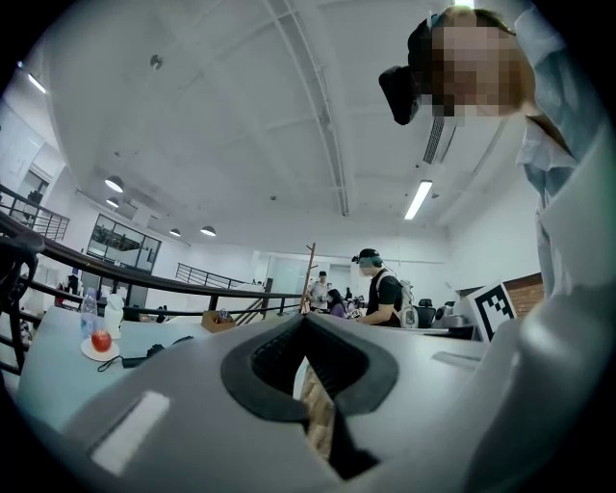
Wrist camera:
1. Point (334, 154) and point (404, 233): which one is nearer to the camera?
point (334, 154)
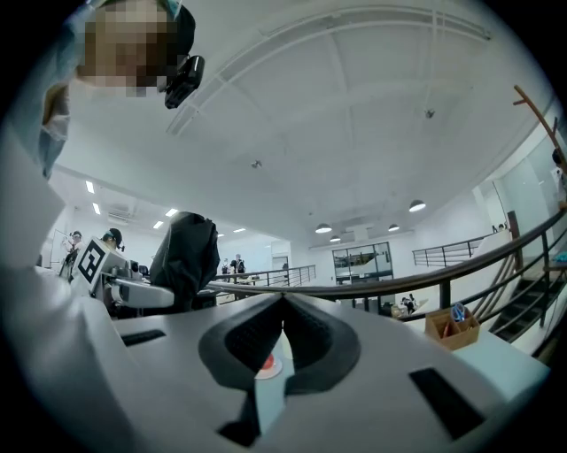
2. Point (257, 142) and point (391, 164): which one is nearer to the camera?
point (257, 142)
